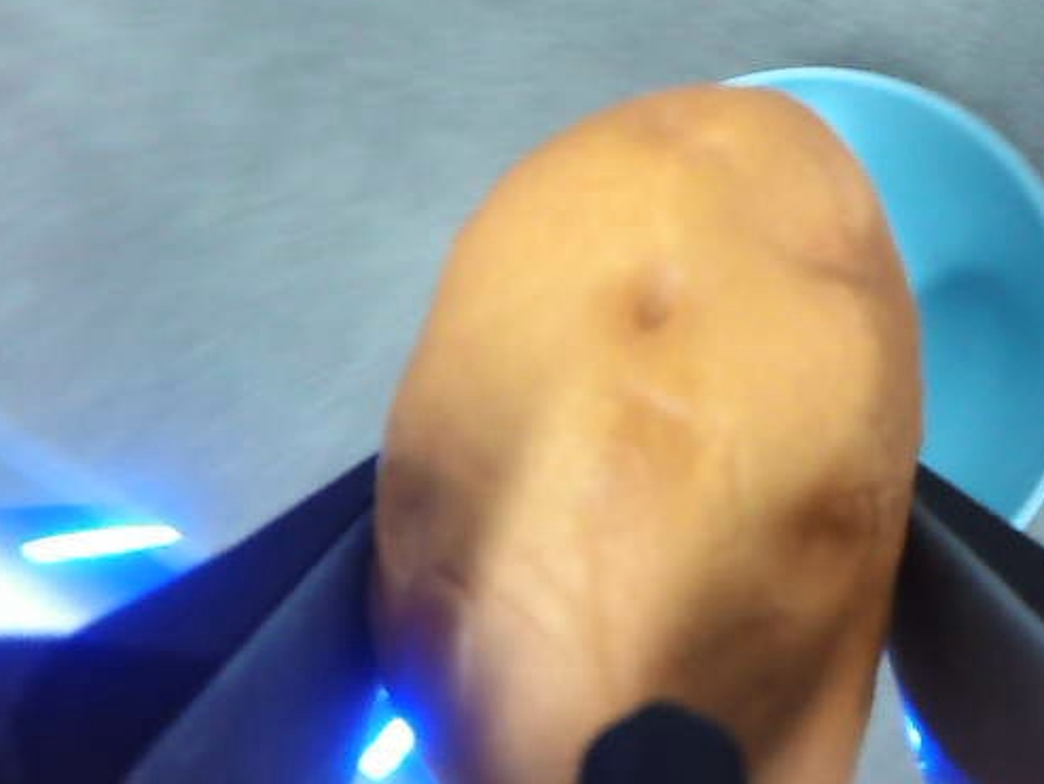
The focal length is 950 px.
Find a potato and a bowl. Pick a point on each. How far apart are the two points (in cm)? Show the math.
Potato: pixel (655, 429), depth ≈ 8.0 cm
Bowl: pixel (1004, 321), depth ≈ 23.0 cm
Offset across the image ≈ 8.5 cm
Depth offset = 23.0 − 8.0 = 15.0 cm
Distance = √(offset across the image² + depth offset²) = √(8.5² + 15.0²) = 17.2 cm
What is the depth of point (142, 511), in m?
0.276
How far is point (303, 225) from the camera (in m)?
0.280
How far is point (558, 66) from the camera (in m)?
0.279
